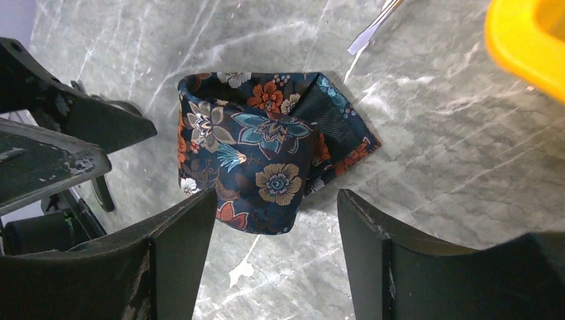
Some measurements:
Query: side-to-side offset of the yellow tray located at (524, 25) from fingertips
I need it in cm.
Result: right: 8cm
